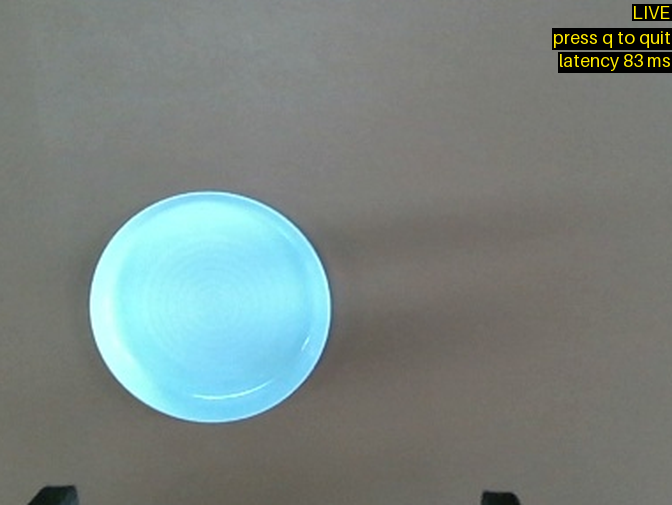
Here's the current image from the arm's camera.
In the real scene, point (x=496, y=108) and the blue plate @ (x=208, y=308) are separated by 0.277 m, point to point.
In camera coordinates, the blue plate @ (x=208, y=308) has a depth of 0.544 m.
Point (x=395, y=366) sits 0.569 m from the camera.
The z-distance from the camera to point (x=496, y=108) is 0.539 m.
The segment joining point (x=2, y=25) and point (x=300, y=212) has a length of 0.259 m.
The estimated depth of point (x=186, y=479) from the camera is 0.572 m.
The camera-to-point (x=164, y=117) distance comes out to 0.519 m.
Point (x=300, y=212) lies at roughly 0.540 m from the camera.
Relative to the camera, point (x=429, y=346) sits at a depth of 0.569 m.
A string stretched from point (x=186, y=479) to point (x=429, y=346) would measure 0.233 m.
